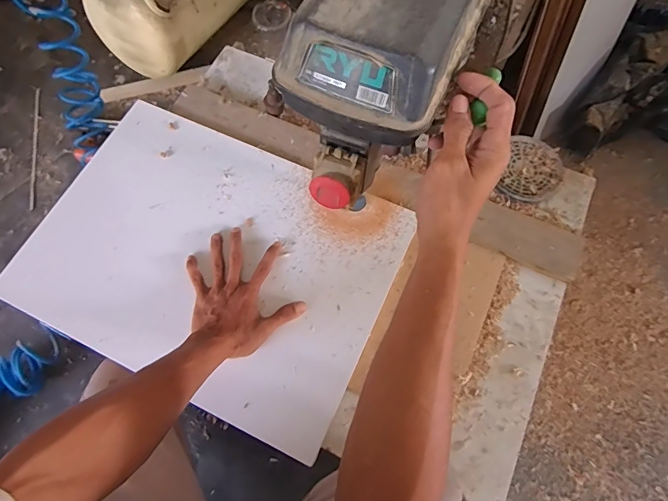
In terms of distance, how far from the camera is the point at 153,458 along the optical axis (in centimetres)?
55.2

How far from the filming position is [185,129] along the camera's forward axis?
71.9cm

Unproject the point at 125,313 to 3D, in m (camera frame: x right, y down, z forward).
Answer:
(-0.299, 0.090, 0.601)

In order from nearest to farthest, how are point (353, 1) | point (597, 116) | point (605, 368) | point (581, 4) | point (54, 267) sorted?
point (353, 1) < point (54, 267) < point (581, 4) < point (605, 368) < point (597, 116)

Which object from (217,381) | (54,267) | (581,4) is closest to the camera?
(217,381)

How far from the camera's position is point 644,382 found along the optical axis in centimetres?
81.3

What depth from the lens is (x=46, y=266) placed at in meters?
0.615

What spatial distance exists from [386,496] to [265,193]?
0.467m

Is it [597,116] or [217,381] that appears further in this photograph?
[597,116]

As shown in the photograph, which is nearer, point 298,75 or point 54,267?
point 298,75

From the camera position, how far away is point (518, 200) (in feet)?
2.260

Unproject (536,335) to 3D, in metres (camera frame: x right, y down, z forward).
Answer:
(0.287, 0.121, 0.622)

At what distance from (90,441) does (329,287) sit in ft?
1.148

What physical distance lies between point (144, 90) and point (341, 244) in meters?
0.741

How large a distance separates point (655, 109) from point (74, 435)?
1141mm

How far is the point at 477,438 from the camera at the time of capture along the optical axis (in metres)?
0.572

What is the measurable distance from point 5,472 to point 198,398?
9.63 inches

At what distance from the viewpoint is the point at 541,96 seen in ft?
2.892

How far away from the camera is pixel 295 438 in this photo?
549mm

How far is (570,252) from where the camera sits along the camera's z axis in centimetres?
65.0

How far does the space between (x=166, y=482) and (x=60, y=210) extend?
0.435 meters

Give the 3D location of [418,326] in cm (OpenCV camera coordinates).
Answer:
(7.1, 6.4, 36.5)

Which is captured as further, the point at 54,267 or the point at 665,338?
the point at 665,338
